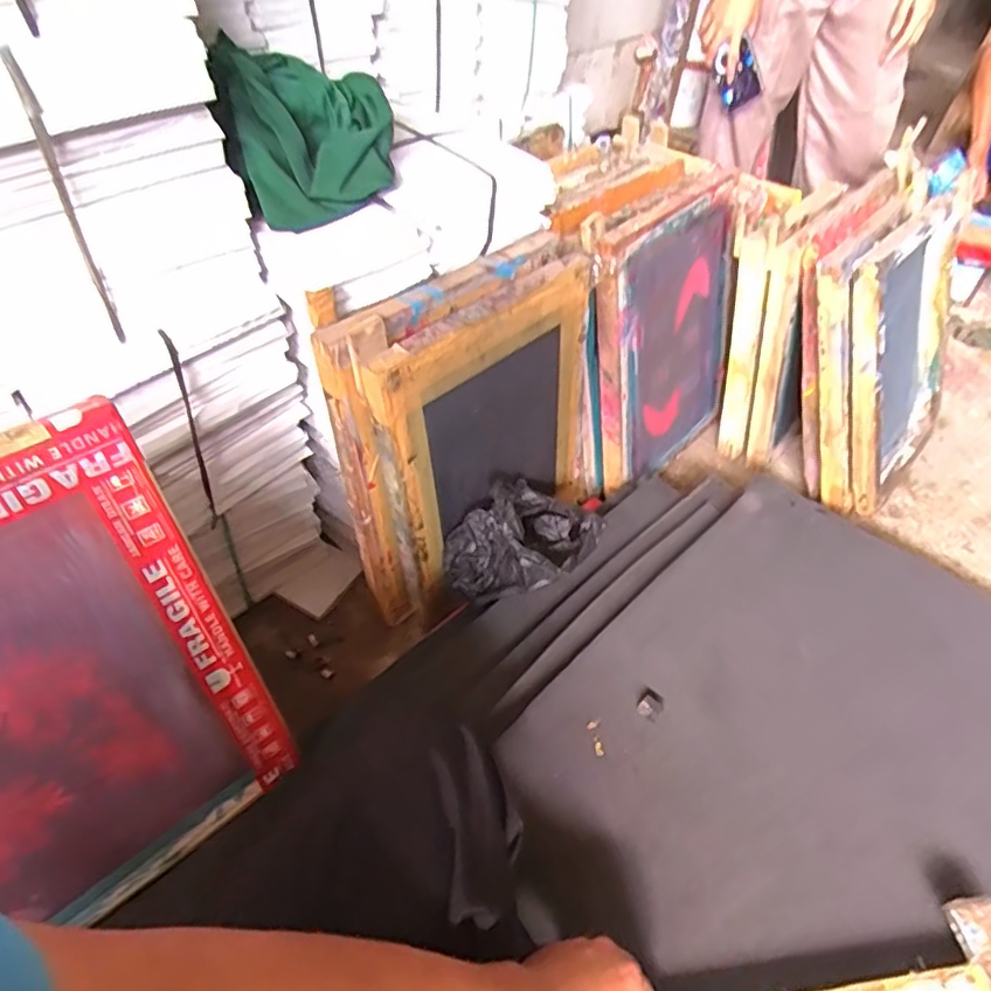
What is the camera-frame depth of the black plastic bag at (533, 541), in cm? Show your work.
Edge pixels: (558, 498), (467, 603)
Actual size across the line of sight ≈ 18.5 cm
Size in the image = √((558 − 467)² + (603 − 498)²) = 139 px
Focal length ≈ 670 px
Distance = focal length × actual size / size in the image = 670 × 18.5 / 139 = 89.2 cm
